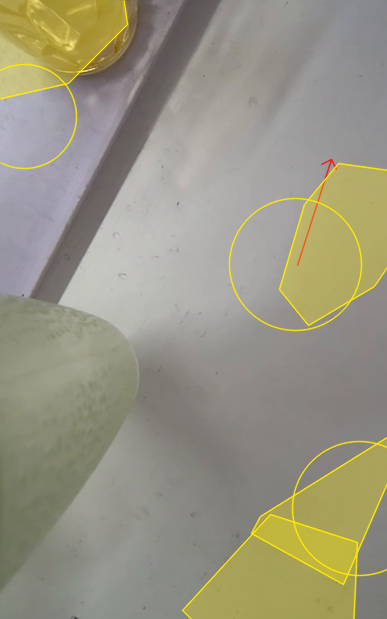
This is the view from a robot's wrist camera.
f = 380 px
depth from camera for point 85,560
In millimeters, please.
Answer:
about 253 mm
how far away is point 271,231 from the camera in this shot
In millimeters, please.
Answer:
about 212 mm
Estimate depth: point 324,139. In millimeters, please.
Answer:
about 204 mm
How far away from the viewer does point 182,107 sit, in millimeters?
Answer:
about 201 mm
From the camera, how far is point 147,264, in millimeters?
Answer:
about 216 mm
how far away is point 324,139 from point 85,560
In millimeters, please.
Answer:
about 293 mm
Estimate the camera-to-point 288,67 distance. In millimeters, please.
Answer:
about 197 mm
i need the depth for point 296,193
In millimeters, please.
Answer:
about 209 mm
